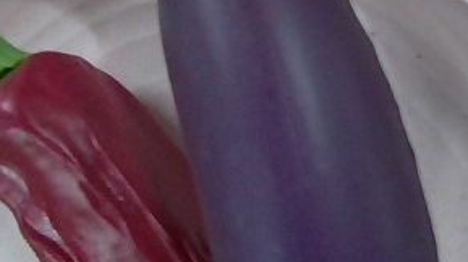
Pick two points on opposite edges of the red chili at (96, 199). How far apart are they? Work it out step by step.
Real span ≈ 3.9 cm
Endpoints: (29, 244), (176, 147)
Span in the image = √((176 - 29)² + (244 - 147)²) = 176 px
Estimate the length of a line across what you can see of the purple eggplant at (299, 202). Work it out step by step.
Real span ≈ 3.5 cm
Endpoints: (208, 220), (418, 180)
Span in the image = √((418 - 208)² + (220 - 180)²) = 214 px
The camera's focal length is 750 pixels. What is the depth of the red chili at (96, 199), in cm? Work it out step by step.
Distance from the camera = focal length × real span / span in the image = 750 × 3.9 / 176 = 16.6 cm
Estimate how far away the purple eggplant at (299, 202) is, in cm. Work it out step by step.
Distance from the camera = focal length × real span / span in the image = 750 × 3.5 / 214 = 12.3 cm
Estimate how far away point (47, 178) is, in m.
0.16
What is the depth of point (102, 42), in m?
0.20
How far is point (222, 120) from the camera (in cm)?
11.8
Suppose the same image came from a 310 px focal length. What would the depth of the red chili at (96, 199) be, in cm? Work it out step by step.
Distance from the camera = focal length × real span / span in the image = 310 × 3.9 / 176 = 6.9 cm
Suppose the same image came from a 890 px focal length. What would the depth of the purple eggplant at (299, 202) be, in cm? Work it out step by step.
Distance from the camera = focal length × real span / span in the image = 890 × 3.5 / 214 = 14.6 cm
